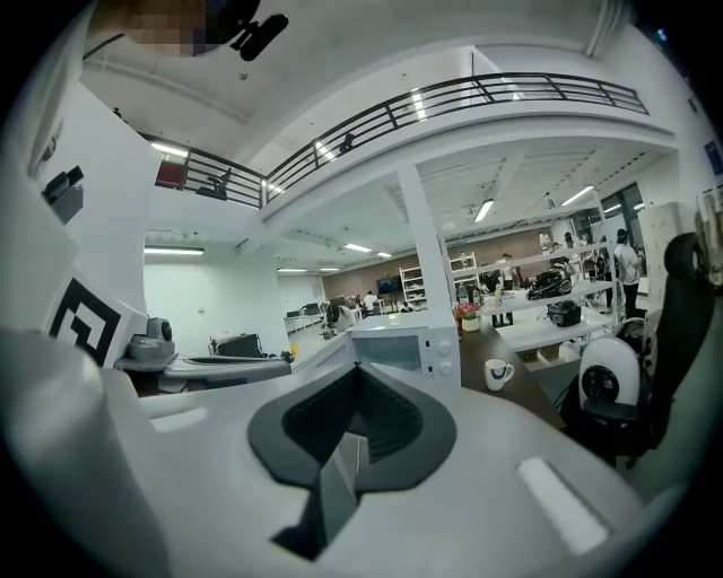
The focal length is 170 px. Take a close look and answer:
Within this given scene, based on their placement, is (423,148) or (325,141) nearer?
(423,148)

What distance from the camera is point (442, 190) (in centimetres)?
248.8

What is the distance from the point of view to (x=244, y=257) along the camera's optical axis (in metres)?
3.363

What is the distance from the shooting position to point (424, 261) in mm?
1523

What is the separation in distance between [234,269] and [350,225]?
8.706 feet

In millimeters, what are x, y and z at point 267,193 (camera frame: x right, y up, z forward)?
(-1770, 1719, 2738)

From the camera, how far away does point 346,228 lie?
3706 millimetres

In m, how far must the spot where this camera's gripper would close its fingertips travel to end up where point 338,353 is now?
0.540

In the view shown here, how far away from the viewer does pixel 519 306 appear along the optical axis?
1244 mm

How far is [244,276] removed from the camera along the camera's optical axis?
3303mm

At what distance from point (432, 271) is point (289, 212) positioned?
205.6 centimetres

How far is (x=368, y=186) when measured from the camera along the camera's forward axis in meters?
1.789

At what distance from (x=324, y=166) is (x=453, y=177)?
1852 millimetres

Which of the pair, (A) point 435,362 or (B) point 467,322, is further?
(B) point 467,322

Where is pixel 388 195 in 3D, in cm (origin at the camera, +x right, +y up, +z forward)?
(35.8, 123.4, 218.4)

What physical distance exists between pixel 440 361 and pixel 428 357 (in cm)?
4.9

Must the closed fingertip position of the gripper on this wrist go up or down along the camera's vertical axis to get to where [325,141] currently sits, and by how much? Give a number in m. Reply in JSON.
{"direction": "up", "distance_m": 2.321}

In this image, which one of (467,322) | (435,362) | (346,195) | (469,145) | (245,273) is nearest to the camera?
(435,362)

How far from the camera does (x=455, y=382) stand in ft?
1.601

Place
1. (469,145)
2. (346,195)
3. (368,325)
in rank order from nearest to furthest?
(368,325) < (469,145) < (346,195)

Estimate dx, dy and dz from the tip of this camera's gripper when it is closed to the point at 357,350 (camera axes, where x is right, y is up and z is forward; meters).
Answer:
(-0.012, -0.228, 0.605)

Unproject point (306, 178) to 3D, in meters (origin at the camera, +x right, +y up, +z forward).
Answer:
(-0.712, 1.375, 1.944)

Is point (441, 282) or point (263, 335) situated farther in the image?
point (263, 335)

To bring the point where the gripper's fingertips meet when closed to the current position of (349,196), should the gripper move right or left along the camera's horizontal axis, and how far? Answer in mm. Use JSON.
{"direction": "left", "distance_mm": 143}

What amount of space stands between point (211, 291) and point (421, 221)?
3.620 meters

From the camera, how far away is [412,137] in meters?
1.353

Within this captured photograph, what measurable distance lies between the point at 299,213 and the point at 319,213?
263mm
